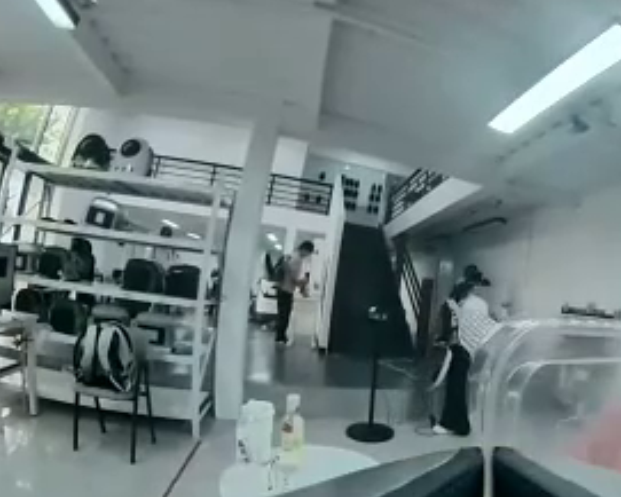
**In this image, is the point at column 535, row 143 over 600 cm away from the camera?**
no

